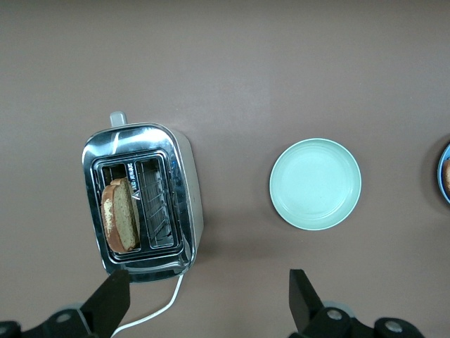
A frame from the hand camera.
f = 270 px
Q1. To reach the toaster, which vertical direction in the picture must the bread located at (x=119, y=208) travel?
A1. up

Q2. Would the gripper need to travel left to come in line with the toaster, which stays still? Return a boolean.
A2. true

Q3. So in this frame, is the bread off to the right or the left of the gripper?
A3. left

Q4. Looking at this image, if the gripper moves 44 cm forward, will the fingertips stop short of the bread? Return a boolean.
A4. false

